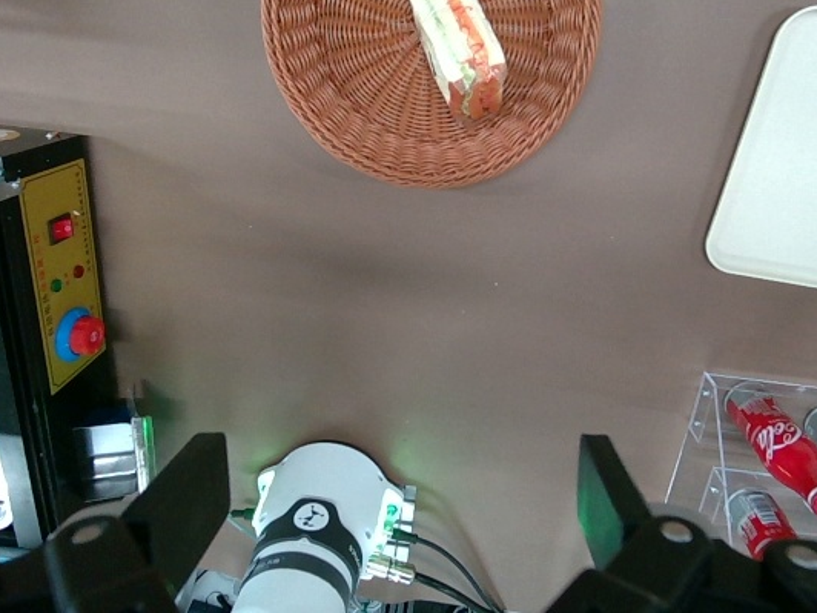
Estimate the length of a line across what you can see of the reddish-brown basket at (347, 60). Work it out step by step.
Real size: about 29.1 cm
Opposite edges: (264, 31), (599, 31)
Size in the image = 599 - 264 = 335 px
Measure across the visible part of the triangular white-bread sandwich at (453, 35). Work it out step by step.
Real size: about 5.5 cm
Opposite edges: (424, 50), (486, 19)
Size in the image = sqrt((486 - 424)^2 + (50 - 19)^2) = 69 px
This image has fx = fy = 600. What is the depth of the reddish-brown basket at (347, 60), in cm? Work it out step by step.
Depth = focal length * real size / size in the image = 600 * 29.1 / 335 = 52.1 cm
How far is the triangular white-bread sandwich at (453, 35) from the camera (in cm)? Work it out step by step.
Depth = focal length * real size / size in the image = 600 * 5.5 / 69 = 47.8 cm
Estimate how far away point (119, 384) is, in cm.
73.1
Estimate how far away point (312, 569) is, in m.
0.58
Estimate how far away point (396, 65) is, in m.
0.56
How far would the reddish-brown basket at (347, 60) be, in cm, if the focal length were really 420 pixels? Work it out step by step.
Depth = focal length * real size / size in the image = 420 * 29.1 / 335 = 36.5 cm
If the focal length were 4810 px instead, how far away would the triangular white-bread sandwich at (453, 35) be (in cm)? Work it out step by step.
Depth = focal length * real size / size in the image = 4810 * 5.5 / 69 = 383.4 cm
